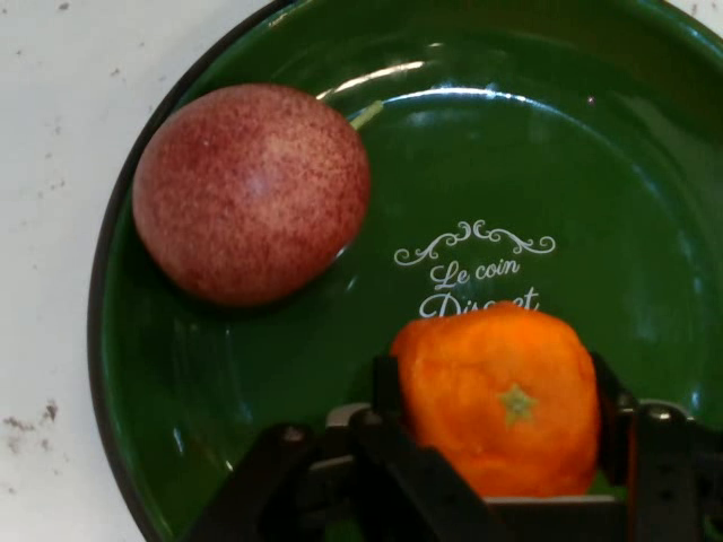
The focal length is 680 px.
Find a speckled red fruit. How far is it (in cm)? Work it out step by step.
Location: (252, 191)
Edge pixels: (168, 277), (328, 106)
Apparent size = sqrt((328 - 168)^2 + (277 - 106)^2) = 234 px
True size ≈ 6.5 cm
Distance = focal length * true size / apparent size = 680 * 6.5 / 234 = 18.9 cm
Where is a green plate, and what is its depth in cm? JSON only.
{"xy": [634, 171], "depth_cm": 23.6}
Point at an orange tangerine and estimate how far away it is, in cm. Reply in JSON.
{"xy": [498, 396], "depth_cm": 15.7}
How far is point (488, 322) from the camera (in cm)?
17.0
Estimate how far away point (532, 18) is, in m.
0.232
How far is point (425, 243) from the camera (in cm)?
23.0
